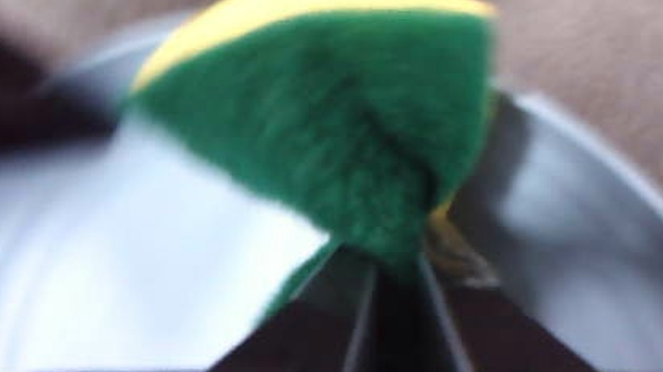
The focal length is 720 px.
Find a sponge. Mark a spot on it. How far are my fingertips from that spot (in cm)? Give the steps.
Where the fingertips would meet: at (397, 235), depth ≈ 13.4 cm
Sponge: at (329, 90), depth ≈ 12.1 cm
Ahead = object depth − fingertip depth = 12.1 − 13.4 = -1.3 cm
Right of the fingertips ≈ -1.1 cm
Down from the fingertips ≈ -2.7 cm
Straight-line distance = √(ahead² + right² + down²) = √((-1.3)² + (-1.1)² + (-2.7)²) = 3.2 cm
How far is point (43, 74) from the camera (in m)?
0.176
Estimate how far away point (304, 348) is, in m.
0.085
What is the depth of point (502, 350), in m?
0.085
